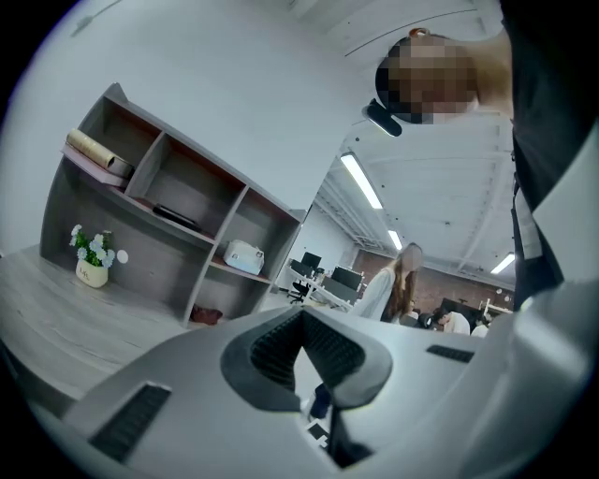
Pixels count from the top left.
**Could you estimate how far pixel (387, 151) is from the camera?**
1.527 m

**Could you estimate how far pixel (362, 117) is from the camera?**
1.252 m

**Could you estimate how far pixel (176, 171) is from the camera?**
0.365 m

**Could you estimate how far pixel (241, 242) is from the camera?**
0.493 m

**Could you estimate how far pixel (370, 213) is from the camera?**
3.271 m

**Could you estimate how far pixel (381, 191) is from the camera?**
2.375 m

